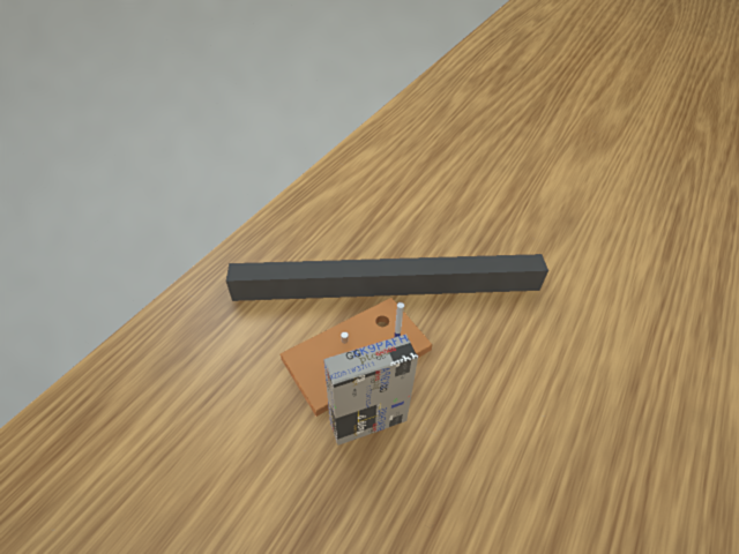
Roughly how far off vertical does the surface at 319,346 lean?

90 degrees.

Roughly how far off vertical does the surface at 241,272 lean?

90 degrees.

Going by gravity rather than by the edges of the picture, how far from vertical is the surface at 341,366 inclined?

90 degrees.

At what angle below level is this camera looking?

48 degrees.

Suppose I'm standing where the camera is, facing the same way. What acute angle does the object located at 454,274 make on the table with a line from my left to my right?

3 degrees.

